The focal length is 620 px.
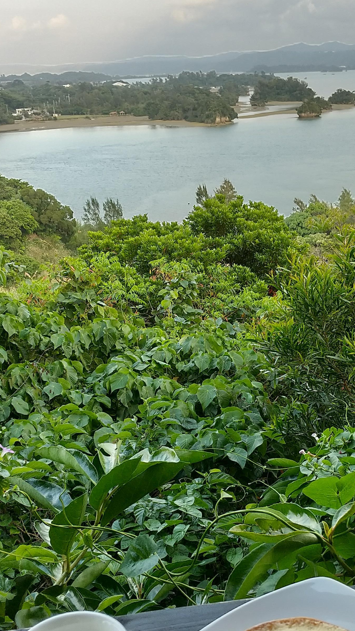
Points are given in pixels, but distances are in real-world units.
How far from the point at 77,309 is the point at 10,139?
18.9 ft

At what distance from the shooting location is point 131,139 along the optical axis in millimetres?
7414

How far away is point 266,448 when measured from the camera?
1058 mm

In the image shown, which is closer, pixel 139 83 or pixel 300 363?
pixel 300 363

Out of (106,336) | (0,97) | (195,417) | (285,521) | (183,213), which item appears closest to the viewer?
(285,521)

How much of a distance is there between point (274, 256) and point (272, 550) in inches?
179

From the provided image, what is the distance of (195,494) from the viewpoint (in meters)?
0.81

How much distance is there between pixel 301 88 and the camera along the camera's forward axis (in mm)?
7330

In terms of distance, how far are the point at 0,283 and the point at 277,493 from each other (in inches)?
60.2

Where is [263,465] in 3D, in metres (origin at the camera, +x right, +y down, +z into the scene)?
(0.15, 0.26, 1.06)

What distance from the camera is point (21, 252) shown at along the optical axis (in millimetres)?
6270

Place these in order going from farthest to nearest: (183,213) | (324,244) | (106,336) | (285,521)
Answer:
(183,213)
(106,336)
(324,244)
(285,521)

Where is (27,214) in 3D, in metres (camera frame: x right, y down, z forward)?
(-1.52, -1.02, 6.53)

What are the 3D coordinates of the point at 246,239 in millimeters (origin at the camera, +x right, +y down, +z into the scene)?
(550, -596, 5015)

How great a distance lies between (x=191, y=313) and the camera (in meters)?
2.85

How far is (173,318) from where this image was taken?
8.75ft

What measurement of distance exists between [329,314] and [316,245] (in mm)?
4093

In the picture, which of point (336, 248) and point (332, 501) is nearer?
point (332, 501)

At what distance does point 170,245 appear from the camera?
4.69m

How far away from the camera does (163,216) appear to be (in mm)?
6207

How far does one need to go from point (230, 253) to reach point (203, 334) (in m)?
3.22

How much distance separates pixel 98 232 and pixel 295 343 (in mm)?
4088

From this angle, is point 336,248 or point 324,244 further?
point 324,244
